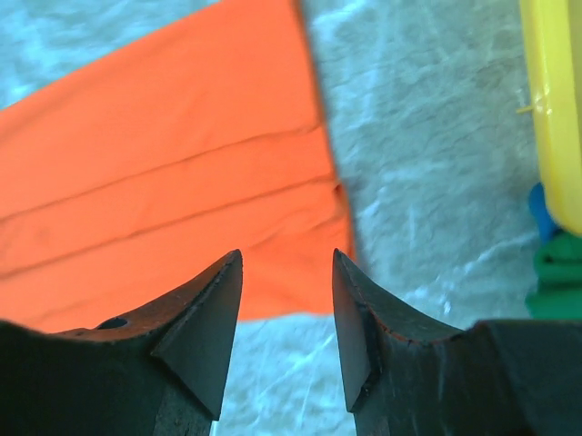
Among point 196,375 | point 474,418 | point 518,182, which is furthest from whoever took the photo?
point 518,182

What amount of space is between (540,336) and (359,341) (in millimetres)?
51

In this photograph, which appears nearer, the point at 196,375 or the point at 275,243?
the point at 196,375

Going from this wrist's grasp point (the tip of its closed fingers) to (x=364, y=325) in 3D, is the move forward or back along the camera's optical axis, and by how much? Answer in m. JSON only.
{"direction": "back", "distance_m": 0.073}

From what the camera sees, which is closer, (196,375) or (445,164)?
(196,375)

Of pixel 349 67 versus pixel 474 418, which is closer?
pixel 474 418

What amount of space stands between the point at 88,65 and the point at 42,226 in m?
0.151

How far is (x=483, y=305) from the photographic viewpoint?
9.16 inches

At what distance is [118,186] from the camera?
0.292 meters

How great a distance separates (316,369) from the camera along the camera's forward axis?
0.276 m

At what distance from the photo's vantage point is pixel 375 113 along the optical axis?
0.229 meters

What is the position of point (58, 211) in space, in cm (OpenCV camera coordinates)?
(-21.3, -0.4, 31.3)

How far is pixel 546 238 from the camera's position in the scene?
7.62 inches

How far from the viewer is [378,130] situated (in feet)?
0.755

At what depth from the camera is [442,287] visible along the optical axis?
23.8 cm

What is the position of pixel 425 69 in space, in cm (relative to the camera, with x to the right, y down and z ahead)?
(7.7, -8.9, 21.6)

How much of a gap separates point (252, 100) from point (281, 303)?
148 millimetres

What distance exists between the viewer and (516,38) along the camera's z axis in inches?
7.88

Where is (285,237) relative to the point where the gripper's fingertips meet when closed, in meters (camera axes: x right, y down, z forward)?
(-0.004, -0.003, 0.109)

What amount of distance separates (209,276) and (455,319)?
191 millimetres

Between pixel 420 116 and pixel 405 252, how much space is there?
8.9 cm

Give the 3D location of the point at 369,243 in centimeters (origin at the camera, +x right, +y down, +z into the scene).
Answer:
(4.9, 1.9, 24.6)

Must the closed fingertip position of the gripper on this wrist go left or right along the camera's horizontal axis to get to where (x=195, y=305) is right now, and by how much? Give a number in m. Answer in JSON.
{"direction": "left", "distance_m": 0.020}

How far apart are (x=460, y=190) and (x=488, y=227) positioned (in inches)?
1.16

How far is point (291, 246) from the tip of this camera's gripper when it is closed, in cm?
10.9

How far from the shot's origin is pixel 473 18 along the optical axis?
20.4 centimetres

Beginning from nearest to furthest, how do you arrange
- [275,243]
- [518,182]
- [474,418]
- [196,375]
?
[474,418]
[196,375]
[518,182]
[275,243]
